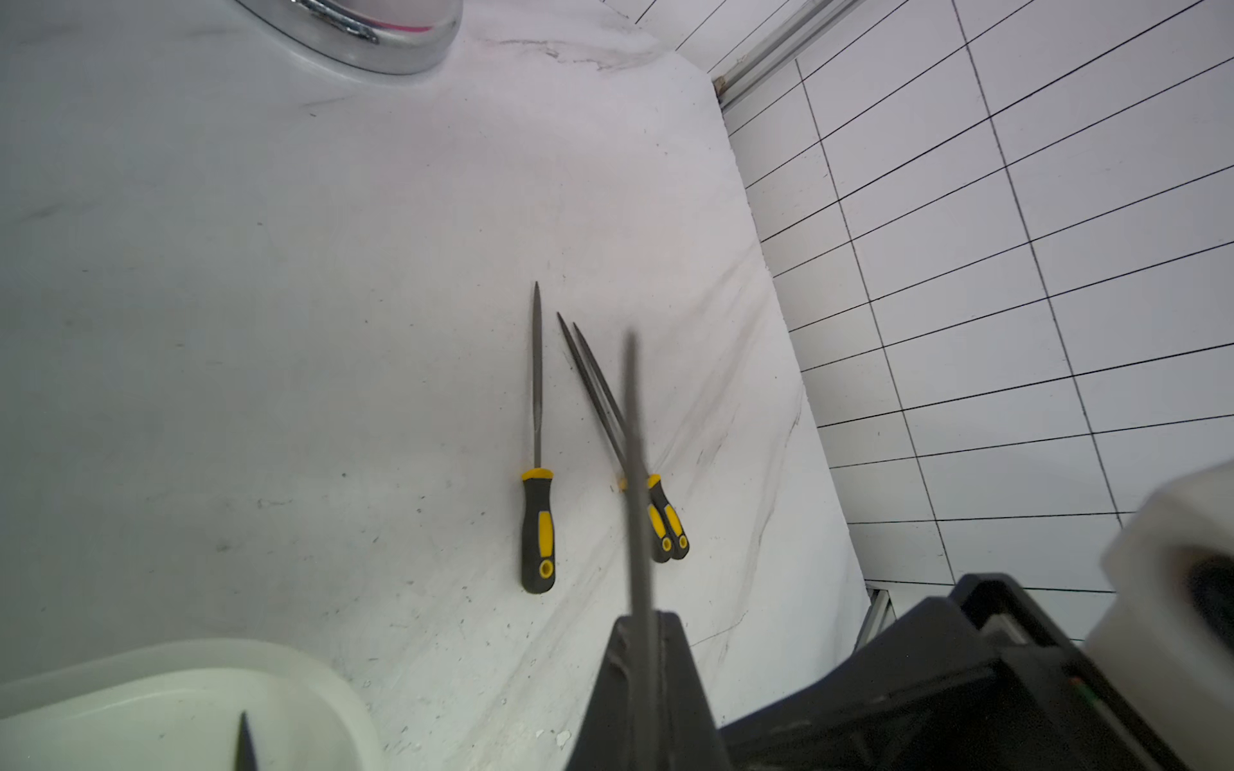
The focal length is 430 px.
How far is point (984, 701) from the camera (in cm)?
11.0
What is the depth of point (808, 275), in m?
0.601
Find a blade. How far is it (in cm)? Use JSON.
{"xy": [537, 325], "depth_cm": 28.5}
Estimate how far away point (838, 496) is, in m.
0.614
